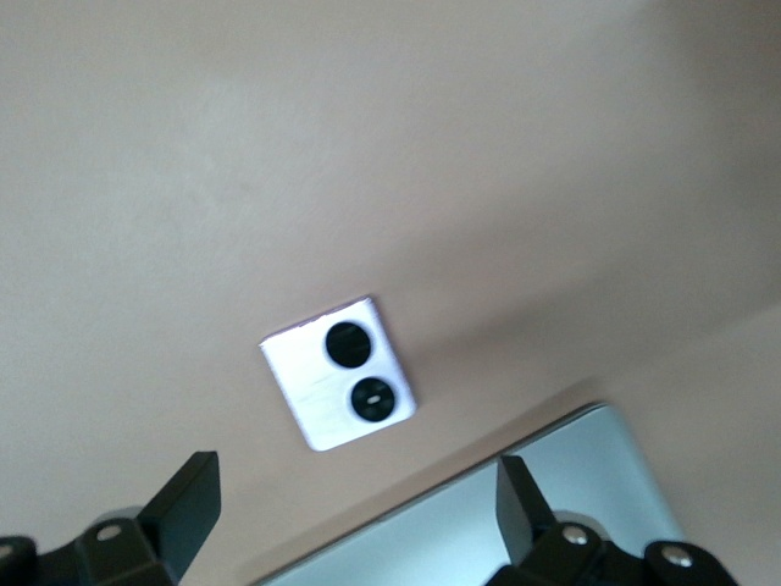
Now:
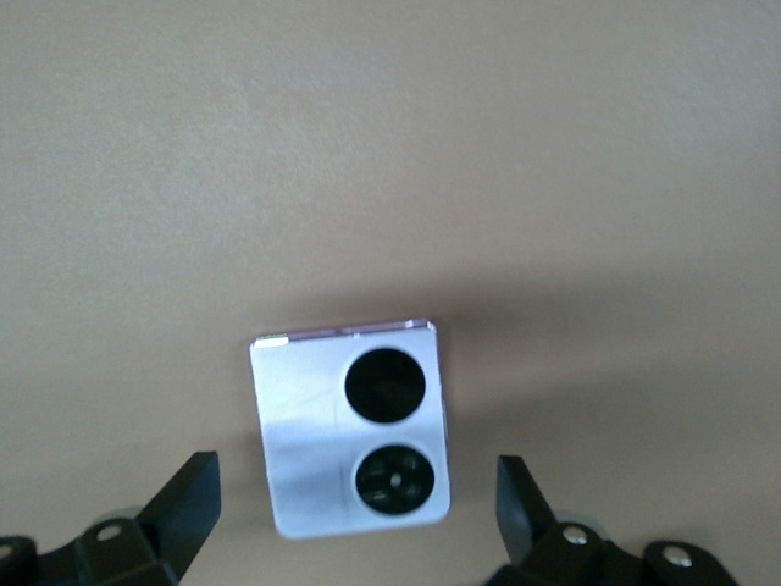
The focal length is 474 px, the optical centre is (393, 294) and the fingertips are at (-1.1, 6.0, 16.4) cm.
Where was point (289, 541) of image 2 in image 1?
[323, 453]
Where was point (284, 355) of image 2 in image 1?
[282, 344]
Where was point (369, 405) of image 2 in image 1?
[341, 359]
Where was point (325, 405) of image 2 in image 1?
[316, 367]
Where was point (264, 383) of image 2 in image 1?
[276, 363]
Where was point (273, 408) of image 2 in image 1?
[287, 377]
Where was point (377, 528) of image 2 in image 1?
[373, 430]
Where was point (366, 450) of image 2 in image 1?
[349, 386]
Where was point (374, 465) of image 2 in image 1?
[357, 394]
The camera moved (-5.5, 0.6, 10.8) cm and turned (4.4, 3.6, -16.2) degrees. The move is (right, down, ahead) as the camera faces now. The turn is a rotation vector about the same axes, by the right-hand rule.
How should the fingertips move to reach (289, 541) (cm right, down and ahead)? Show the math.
Match in image 1: (323, 453)
Lens distortion: small
With the camera's turn undone = (323, 453) rotated by (-4.4, -3.6, 16.2) degrees = (241, 465)
Disparity in y = 465 - 541 = -76 px
Pixels from centre = 465 - 294 = 171 px
Depth = (focal length * move down - pixels from centre * move ahead) / disparity = (474 * 0.6 - 171 * 10.8) / (-76) = (284.4 - 1846.8) / (-76) = -1562.4 / (-76) = 20.6 cm
Right of the camera = (x - centre x) * depth / focal length = (289 - 393) * 20.6 / 474 = -4.5 cm
Down from the camera = (y - centre y) * depth / focal length = (541 - 294) * 20.6 / 474 = 10.7 cm
From the fingertips = (right, down, depth) - fingertips = (-4.5, 10.7, 20.6) - (-1.1, 6.0, 16.4) = (-3.4, 4.7, 4.2) cm
Is that point where the fingertips would close? no
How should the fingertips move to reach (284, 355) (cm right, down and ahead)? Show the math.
Match in image 1: (282, 344)
Lens distortion: small
With the camera's turn undone = (282, 344) rotated by (-4.4, -3.6, 16.2) degrees = (234, 344)
Disparity in x = 234 - 284 = -50 px
Pixels from centre = 234 - 393 = -159 px
Depth = (focal length * move right - pixels from centre * move ahead) / disparity = (474 * (-5.5) - (-159) * 10.8) / (-50) = (-2607 - (-1717.2)) / (-50) = -889.8 / (-50) = 17.8 cm
Right of the camera = (x - centre x) * depth / focal length = (284 - 393) * 17.8 / 474 = -4.1 cm
Down from the camera = (y - centre y) * depth / focal length = (355 - 294) * 17.8 / 474 = 2.3 cm
From the fingertips = (right, down, depth) - fingertips = (-4.1, 2.3, 17.8) - (-1.1, 6.0, 16.4) = (-3.0, -3.7, 1.4) cm
Is that point where the fingertips would close? no
